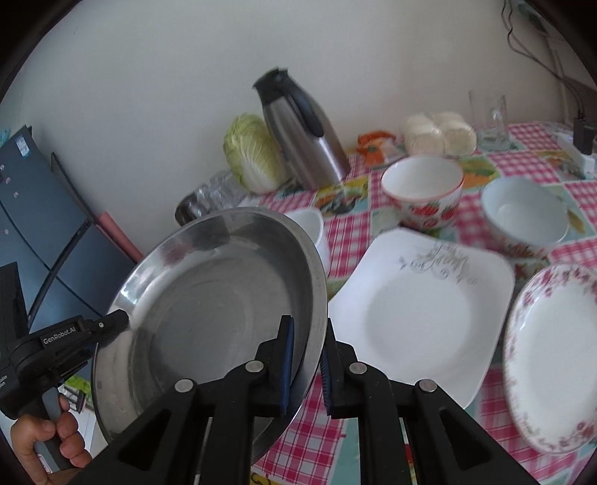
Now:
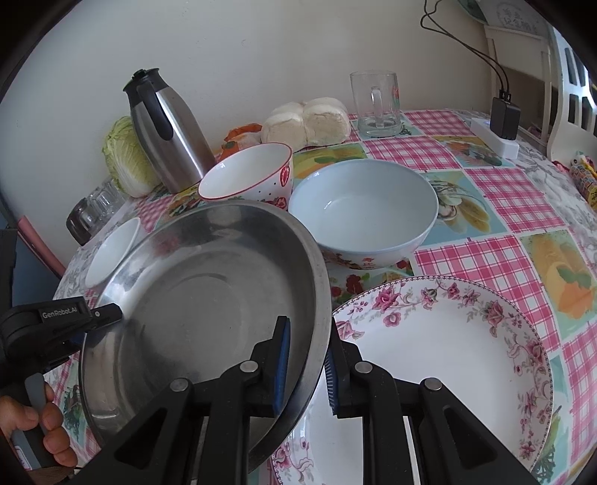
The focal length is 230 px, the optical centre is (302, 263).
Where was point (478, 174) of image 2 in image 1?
[572, 187]
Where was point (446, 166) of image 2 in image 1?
[551, 181]
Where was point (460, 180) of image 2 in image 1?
[562, 193]
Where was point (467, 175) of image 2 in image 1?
[566, 189]
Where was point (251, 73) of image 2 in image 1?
[369, 82]
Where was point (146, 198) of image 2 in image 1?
[272, 195]
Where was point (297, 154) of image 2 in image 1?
hidden
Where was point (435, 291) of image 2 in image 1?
[568, 273]
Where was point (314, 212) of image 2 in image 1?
[493, 215]
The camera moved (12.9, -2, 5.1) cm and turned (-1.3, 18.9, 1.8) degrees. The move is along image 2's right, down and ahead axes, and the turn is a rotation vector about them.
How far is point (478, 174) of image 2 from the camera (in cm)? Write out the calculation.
Same point in image 1: (572, 187)
Lens distortion: too large to triangulate
Depth by eye ≈ 22.5 cm
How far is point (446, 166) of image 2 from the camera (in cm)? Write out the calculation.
Same point in image 1: (551, 181)
Lens distortion: too large to triangulate
Depth by eye ≈ 24.5 cm
